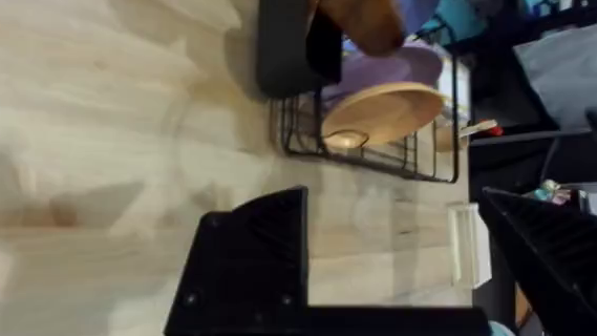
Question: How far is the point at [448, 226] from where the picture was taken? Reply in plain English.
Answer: From the lens, the point at [448, 226] is about 88.2 cm away.

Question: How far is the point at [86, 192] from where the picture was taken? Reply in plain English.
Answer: From the lens, the point at [86, 192] is about 34.1 cm away.

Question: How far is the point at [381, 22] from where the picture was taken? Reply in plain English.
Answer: From the lens, the point at [381, 22] is about 29.3 cm away.

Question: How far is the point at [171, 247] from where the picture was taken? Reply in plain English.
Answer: From the lens, the point at [171, 247] is about 39.4 cm away.

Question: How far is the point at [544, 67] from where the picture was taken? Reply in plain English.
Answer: From the lens, the point at [544, 67] is about 185.1 cm away.

